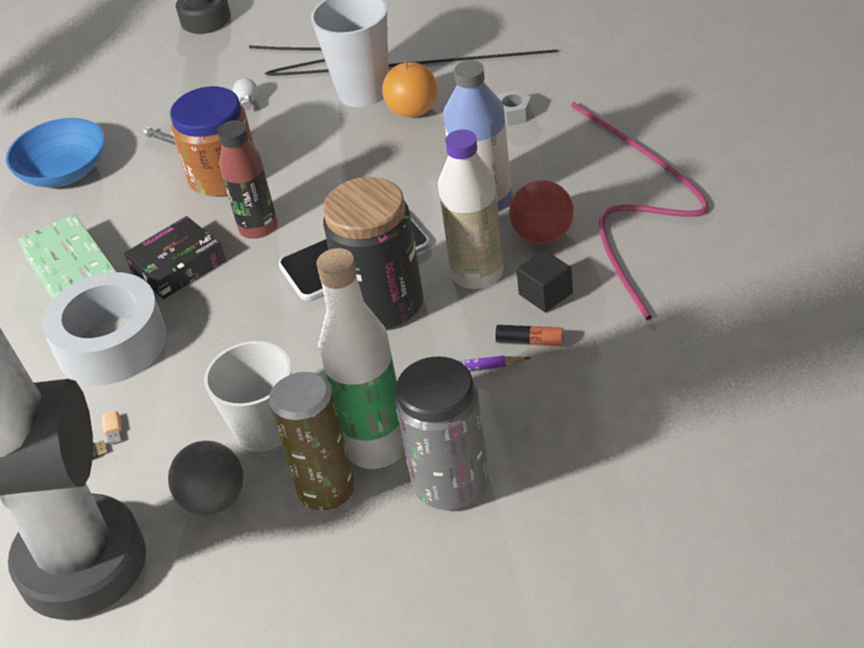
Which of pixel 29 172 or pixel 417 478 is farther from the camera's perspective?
pixel 29 172

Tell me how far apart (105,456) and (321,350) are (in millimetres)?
273

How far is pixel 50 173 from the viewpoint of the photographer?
1595 millimetres

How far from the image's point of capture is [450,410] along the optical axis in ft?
3.575

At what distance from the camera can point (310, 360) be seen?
1331 millimetres

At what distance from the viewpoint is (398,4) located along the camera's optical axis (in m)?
1.777

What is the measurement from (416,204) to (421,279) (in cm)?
12.2

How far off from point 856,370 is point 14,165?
97.7 centimetres

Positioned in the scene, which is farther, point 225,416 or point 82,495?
point 225,416

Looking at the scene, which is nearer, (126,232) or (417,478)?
(417,478)

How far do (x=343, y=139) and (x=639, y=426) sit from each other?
1.829ft

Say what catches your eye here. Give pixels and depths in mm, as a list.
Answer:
- battery (529, 335): 1299 mm
- bottle (245, 182): 1418 mm

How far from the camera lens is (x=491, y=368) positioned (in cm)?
129.2

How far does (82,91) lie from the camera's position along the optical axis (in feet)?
5.636

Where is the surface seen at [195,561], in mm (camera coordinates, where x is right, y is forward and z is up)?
(-207, 1174, -208)

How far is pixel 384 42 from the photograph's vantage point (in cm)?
157.7

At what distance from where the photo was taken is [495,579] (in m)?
1.126

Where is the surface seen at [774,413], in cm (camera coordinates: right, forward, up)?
(31.1, 121.7, -8.1)
